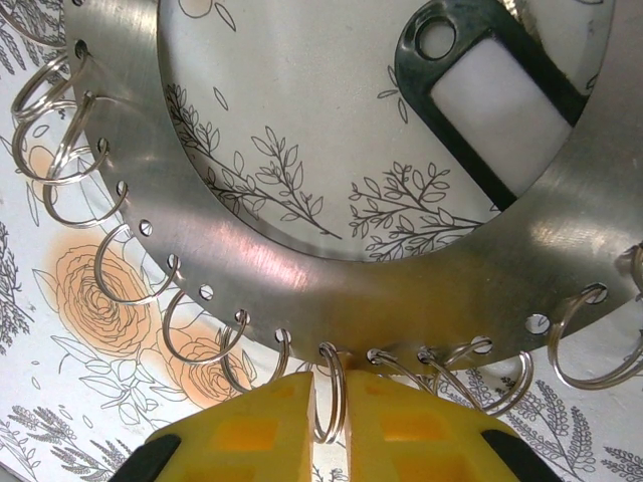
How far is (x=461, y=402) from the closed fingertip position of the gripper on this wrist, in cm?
3.2

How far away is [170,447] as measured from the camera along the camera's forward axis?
0.197 ft

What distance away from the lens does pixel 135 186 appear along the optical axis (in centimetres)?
10.2

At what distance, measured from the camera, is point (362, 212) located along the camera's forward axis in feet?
0.288

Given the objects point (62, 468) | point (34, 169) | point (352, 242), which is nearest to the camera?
point (352, 242)

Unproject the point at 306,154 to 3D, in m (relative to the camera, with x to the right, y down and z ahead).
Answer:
(-0.004, -0.019, 0.088)

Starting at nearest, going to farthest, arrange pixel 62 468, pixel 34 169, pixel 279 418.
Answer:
pixel 279 418 < pixel 34 169 < pixel 62 468

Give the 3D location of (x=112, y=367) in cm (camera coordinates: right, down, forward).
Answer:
(-7.0, 4.2, 12.9)

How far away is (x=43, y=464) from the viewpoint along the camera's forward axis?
15.9 cm

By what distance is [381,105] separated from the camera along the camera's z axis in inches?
3.16

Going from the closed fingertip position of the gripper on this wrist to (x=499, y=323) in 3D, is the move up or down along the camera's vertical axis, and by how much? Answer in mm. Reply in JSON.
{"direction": "up", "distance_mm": 18}

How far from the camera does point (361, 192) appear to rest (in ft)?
0.284

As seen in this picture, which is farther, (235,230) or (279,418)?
(235,230)

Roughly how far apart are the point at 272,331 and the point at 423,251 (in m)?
0.043

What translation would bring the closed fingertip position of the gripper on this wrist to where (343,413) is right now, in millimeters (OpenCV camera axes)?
(3, 6, 1)

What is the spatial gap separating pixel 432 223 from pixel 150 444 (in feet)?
0.217

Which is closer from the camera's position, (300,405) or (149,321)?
(300,405)

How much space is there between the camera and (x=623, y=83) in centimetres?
6.6

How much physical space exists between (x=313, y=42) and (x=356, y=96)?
0.046 feet

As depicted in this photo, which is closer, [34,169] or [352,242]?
[352,242]

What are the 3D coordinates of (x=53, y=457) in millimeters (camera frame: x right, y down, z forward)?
(-108, 87, 155)

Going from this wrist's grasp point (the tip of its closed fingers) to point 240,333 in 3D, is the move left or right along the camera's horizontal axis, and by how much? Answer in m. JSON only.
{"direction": "left", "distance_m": 0.024}

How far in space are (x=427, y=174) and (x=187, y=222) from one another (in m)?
0.060

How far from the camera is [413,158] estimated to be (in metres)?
0.081

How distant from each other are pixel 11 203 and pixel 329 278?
10.4cm

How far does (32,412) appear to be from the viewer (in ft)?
0.493

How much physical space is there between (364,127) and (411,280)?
0.034 metres
